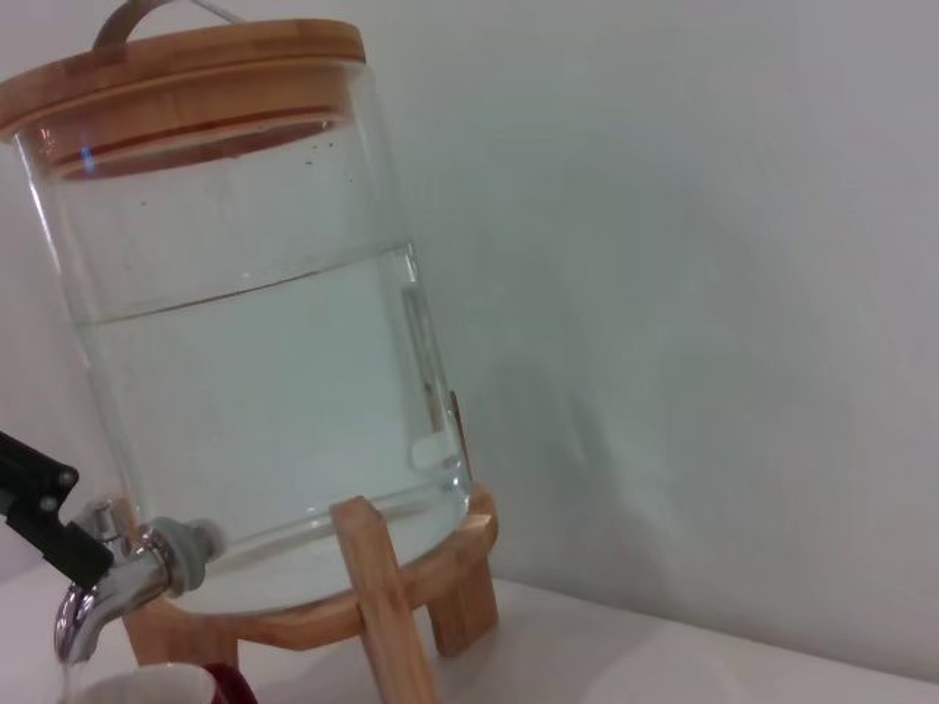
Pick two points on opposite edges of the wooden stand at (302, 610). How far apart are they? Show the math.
Real size ≈ 19.3 cm
Edge pixels: (127, 629), (492, 590)
Size in the image = √((492 - 127)² + (629 - 590)²) = 367 px
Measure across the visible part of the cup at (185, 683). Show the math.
Real size ≈ 6.4 cm
Edge pixels: (94, 683), (245, 683)
Size in the image = 245 - 94 = 151 px
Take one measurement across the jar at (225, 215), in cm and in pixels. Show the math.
Real size ≈ 18.3 cm
Edge pixels: (162, 35), (328, 506)
Size in the image = √((328 - 162)² + (506 - 35)²) = 499 px
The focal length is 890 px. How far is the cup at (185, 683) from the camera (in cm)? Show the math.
Depth = focal length · real size / size in the image = 890 · 6.4 / 151 = 37.7 cm
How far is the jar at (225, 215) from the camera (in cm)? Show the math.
Depth = focal length · real size / size in the image = 890 · 18.3 / 499 = 32.6 cm
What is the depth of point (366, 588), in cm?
33.3
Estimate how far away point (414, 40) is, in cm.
49.5
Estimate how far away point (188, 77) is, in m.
0.313
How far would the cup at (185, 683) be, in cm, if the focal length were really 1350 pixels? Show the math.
Depth = focal length · real size / size in the image = 1350 · 6.4 / 151 = 57.2 cm
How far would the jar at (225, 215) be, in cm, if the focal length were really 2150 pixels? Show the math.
Depth = focal length · real size / size in the image = 2150 · 18.3 / 499 = 78.8 cm
